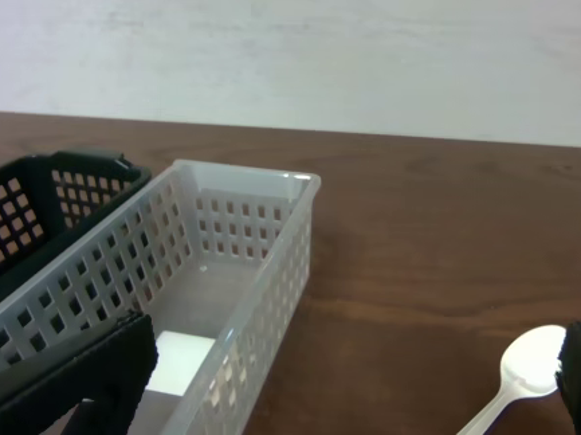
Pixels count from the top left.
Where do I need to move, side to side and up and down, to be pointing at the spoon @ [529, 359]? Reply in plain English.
115 millimetres to the right and 149 millimetres down, then it's aligned.

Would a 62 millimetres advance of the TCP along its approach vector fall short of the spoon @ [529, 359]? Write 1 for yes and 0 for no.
1

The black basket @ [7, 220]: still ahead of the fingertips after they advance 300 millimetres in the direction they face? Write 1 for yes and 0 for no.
0

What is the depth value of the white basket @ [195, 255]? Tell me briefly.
383 millimetres, roughly.

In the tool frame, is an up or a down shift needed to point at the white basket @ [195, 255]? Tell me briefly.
Move down.

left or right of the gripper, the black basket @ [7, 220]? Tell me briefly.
The black basket @ [7, 220]? left.

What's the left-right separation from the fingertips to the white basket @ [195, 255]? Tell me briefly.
That's 142 millimetres to the left.

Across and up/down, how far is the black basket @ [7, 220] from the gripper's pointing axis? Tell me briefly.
Move 278 millimetres to the left and 93 millimetres down.

